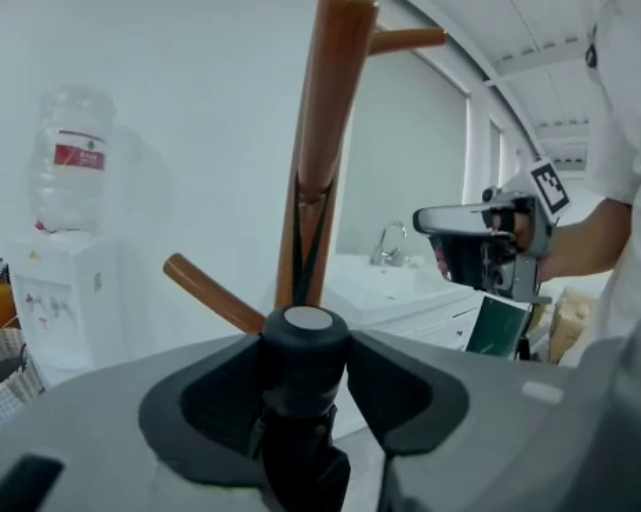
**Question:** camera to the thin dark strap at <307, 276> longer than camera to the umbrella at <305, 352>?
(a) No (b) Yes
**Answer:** (b) Yes

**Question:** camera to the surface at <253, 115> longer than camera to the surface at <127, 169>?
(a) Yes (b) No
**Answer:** (a) Yes

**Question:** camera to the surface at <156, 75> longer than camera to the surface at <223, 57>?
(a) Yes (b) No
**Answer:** (b) No

